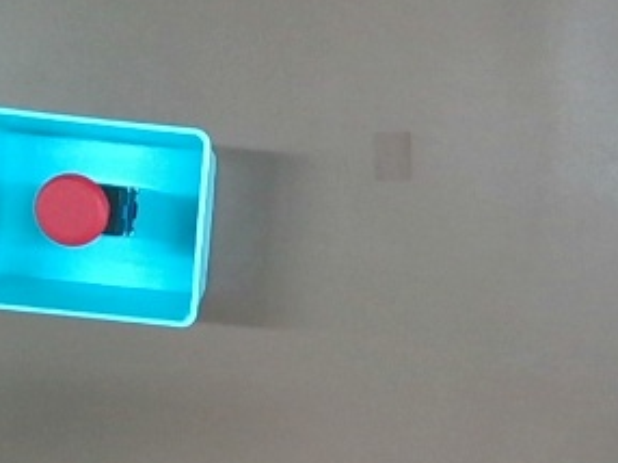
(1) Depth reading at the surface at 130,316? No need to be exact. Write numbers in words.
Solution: Nineteen inches
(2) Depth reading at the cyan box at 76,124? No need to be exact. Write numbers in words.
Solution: Nineteen inches
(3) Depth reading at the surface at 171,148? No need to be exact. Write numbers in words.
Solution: Twenty-one inches
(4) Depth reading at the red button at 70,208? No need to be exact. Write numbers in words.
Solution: Eighteen inches
